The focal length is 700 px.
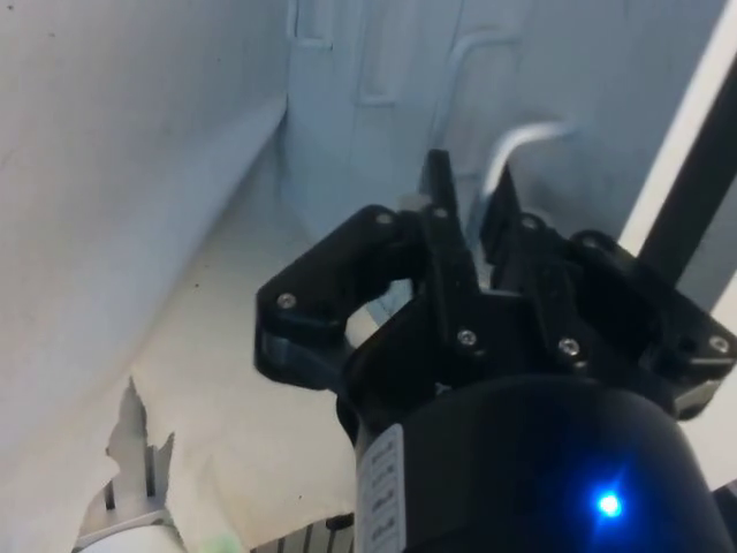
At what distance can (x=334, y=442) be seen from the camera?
82.0 centimetres

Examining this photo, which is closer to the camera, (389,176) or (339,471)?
(389,176)

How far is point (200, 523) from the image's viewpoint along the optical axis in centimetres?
71.7

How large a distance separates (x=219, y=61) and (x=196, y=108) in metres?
0.035

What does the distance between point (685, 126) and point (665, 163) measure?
1.2cm

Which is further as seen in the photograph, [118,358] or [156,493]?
[156,493]

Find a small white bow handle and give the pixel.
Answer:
(519, 136)

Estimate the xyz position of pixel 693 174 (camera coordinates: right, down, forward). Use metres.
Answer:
(0.099, -0.035, 0.217)

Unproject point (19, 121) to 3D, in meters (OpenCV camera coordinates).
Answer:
(-0.211, -0.101, 0.425)

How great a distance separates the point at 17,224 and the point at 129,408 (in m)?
0.213

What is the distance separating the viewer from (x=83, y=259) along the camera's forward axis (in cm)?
50.2

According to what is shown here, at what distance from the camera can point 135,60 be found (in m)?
0.436

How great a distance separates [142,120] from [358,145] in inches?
5.89

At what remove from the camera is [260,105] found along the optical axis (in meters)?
0.492

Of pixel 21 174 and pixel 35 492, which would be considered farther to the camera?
pixel 35 492

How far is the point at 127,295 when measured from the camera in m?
0.532

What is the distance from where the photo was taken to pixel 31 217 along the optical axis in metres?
0.466

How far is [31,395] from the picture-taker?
55.3 cm
